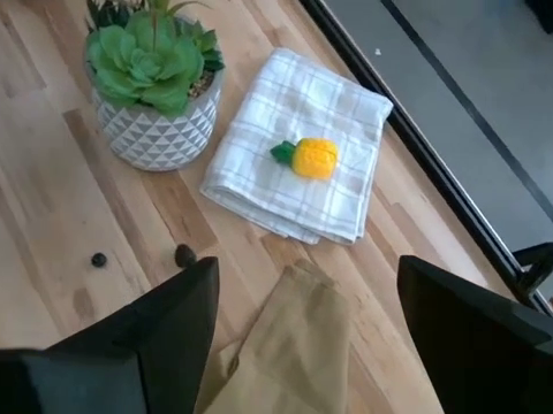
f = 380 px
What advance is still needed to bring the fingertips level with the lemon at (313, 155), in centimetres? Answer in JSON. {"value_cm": 33.8}
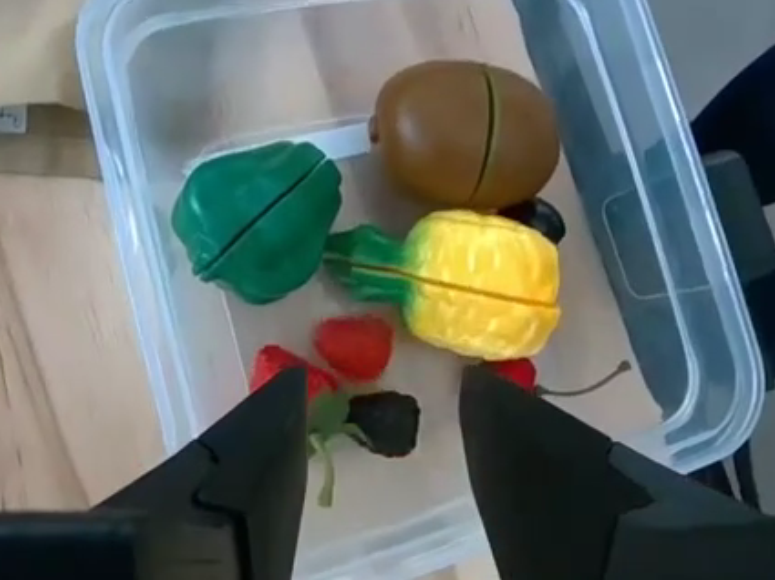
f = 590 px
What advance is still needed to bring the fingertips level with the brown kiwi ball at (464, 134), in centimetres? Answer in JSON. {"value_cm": 10.2}
